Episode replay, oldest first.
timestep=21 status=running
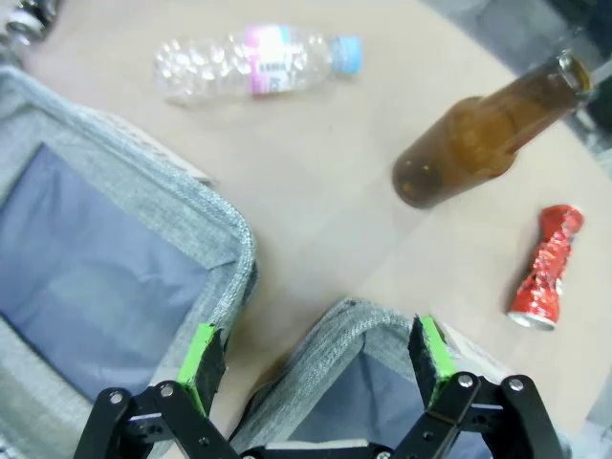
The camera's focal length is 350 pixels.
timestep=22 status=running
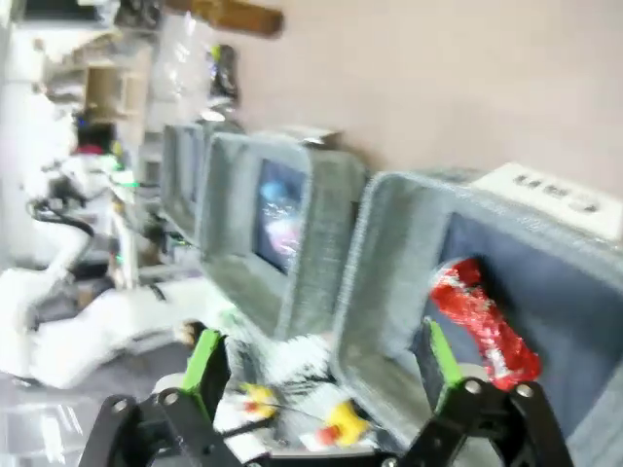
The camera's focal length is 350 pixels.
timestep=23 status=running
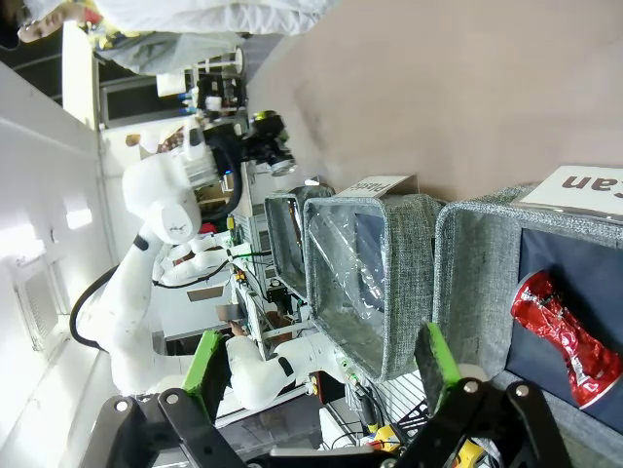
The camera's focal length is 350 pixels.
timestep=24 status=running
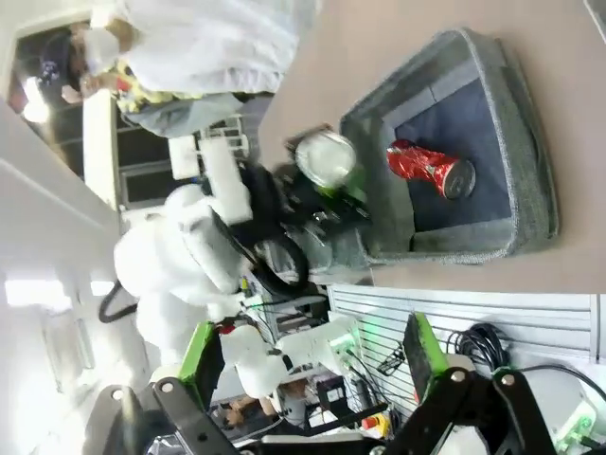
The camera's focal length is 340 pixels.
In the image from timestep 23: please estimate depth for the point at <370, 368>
43.3 cm.
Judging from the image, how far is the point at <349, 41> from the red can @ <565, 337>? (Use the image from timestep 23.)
51.4 cm.
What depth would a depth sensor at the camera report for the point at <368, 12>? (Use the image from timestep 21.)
31.2 cm.
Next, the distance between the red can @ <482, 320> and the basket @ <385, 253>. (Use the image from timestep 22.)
11.7 cm.
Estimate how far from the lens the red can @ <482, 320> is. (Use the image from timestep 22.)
25.6 cm.
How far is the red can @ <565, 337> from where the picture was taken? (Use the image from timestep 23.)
21.9 cm.
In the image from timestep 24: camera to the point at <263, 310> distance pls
236.0 cm.
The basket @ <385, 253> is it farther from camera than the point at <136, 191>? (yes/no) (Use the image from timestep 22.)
No.
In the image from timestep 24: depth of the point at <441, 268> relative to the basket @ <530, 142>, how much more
20.0 cm.
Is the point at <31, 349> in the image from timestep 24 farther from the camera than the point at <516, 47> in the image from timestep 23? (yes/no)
Yes.
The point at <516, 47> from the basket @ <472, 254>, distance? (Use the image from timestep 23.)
20.4 cm.
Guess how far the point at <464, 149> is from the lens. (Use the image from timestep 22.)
29.9 cm.
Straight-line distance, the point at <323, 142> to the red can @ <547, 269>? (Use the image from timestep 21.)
23.6 cm.
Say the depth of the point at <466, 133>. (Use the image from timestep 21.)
18.3 cm.
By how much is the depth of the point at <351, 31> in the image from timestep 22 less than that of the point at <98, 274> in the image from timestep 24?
358.3 cm.
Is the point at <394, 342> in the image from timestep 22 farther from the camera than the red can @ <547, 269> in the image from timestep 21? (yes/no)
Yes.
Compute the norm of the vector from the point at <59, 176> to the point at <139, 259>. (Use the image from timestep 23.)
368.6 cm.
